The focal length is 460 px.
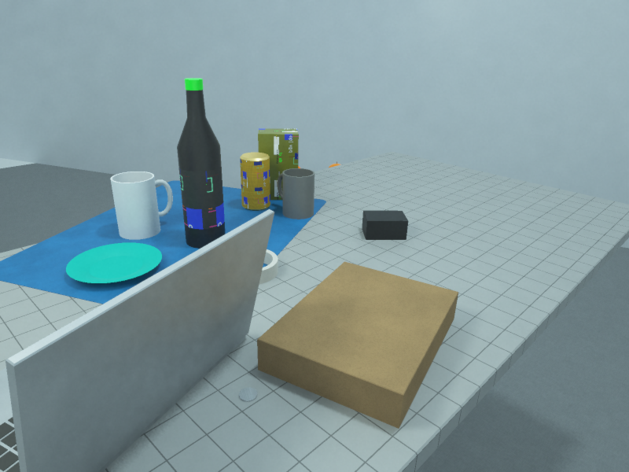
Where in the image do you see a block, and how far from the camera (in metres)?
(384, 225), 0.919 metres

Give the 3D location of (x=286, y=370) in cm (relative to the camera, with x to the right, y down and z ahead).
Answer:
(-3.3, 15.7, 54.1)

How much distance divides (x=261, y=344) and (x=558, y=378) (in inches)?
71.53

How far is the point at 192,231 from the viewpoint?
863 millimetres

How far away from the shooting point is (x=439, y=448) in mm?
1592

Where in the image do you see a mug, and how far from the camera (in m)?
(297, 193), 0.997 m

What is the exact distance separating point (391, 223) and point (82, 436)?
2.191ft

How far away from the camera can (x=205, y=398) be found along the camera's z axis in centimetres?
52.1

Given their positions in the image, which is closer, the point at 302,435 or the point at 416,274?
the point at 302,435

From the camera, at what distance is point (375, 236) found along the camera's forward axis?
928 mm

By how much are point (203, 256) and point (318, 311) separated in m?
0.221

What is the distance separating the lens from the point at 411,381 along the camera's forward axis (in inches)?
19.36

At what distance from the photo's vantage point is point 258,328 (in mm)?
646

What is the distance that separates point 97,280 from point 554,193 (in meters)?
1.126

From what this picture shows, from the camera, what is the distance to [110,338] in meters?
0.355

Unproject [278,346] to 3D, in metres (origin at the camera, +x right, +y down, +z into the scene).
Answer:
(-0.041, 0.128, 0.535)

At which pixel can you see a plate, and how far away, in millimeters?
[114, 263], 803 millimeters

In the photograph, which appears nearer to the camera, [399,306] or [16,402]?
[16,402]

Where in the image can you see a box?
[361, 340]

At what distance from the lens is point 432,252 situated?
34.87 inches

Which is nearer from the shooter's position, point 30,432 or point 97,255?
point 30,432
